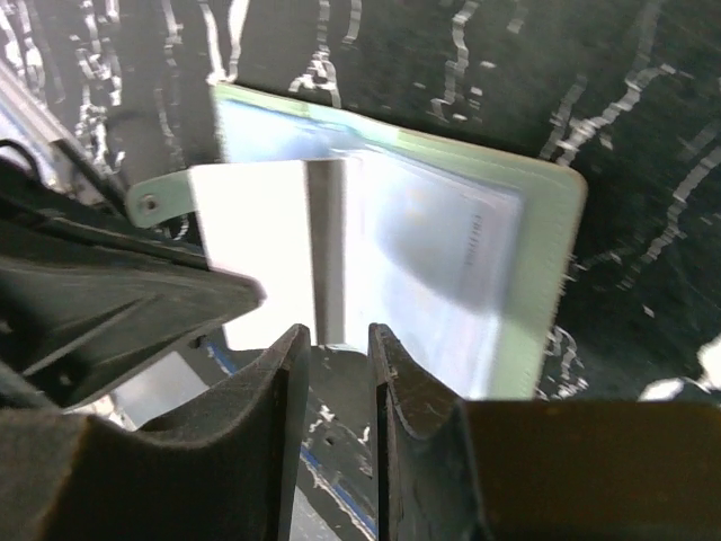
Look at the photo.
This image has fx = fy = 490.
I want the depth gap: how far behind point (582, 353) is point (213, 343)? Answer in meters. A rough figure will do. Return JSON.

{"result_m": 0.21}

How far from the camera would you say point (158, 99) is? Answer in meters. A rough figure will do. Return JSON.

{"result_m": 0.25}

Depth to point (55, 62), please. Answer in meters. A rough figure will do. Return JSON.

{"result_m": 0.33}

I'm wondering how far point (260, 468) is from point (582, 353). Answer in meters. A rough figure will do. Return JSON.

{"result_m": 0.11}

In terms of distance to the camera, which is greater: point (123, 91) or point (260, 468)? Return JSON.

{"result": "point (123, 91)"}

Compute the norm of the vector from point (158, 99) to point (603, 52). Answer in meters. A rough figure will do. Return JSON.

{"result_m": 0.22}

please estimate depth for point (603, 52)
Answer in meters. A rough figure will do. Return JSON.

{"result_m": 0.11}

